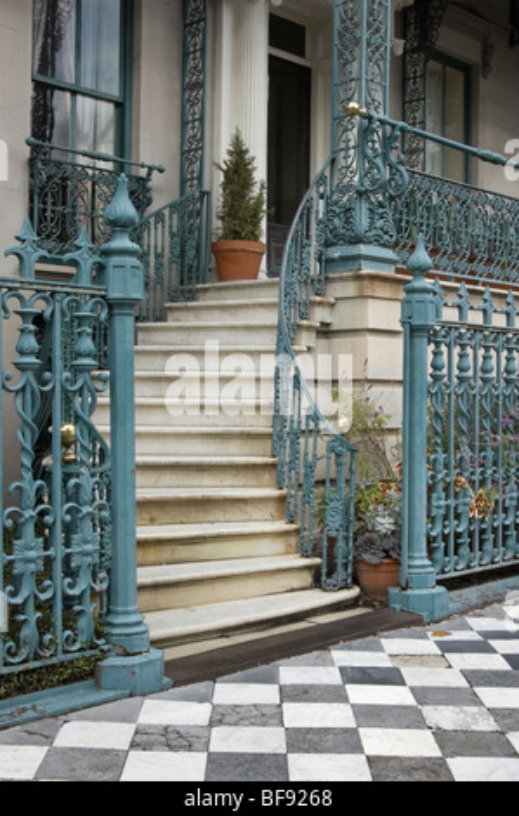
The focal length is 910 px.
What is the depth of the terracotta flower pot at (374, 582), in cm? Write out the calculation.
Opposite edges: (356, 576), (399, 576)
Physical size ≈ 26.2 cm
Size in pixels = 399 - 356 = 43 px
Distance from the camera = focal length × physical size / size in pixels = 910 × 26.2 / 43 = 554.5 cm
